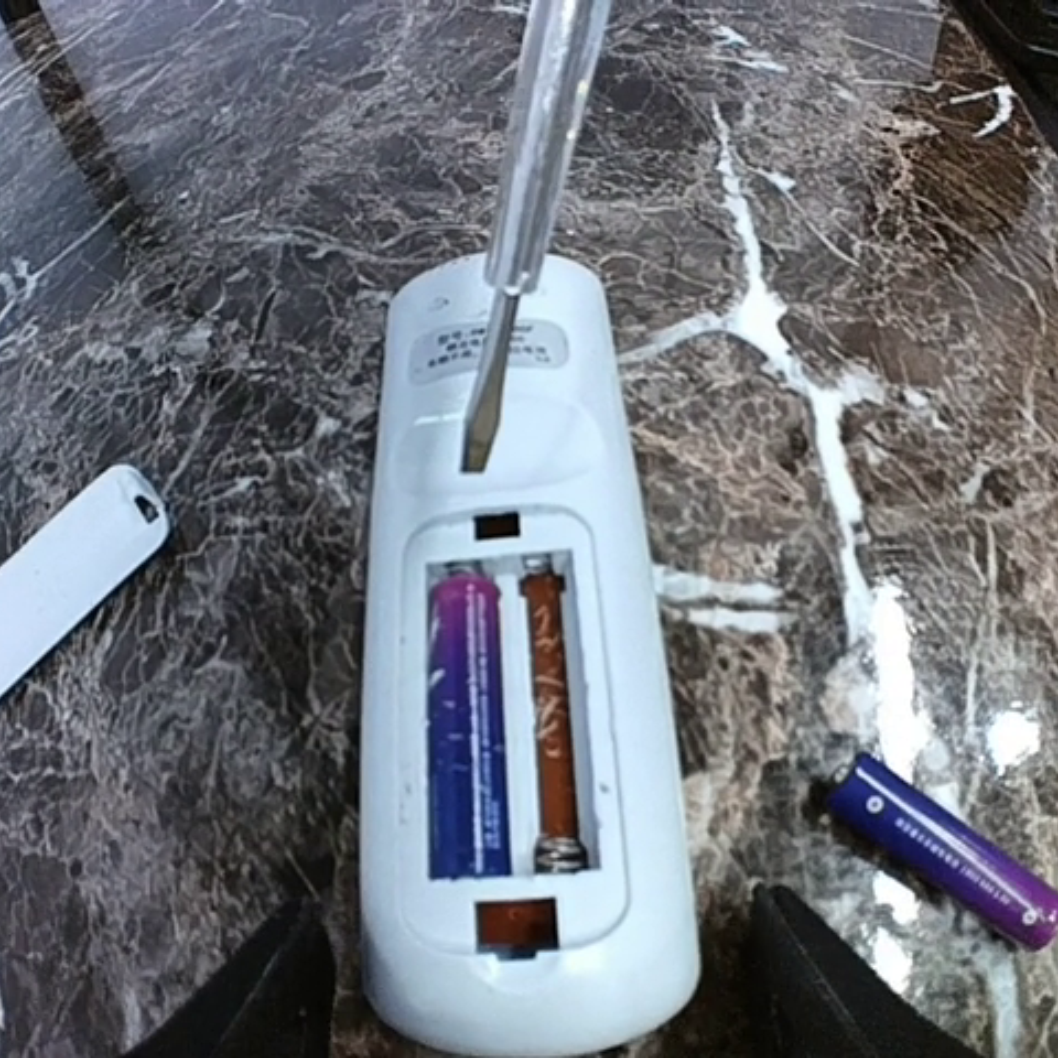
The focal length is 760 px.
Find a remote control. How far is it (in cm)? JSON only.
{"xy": [642, 750], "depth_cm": 9.5}
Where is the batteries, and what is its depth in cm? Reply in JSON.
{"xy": [942, 847], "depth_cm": 9.0}
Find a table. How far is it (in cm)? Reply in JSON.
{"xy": [984, 351], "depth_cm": 14.5}
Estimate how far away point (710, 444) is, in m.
0.139
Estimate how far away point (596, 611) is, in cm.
10.5
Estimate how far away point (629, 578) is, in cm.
10.9
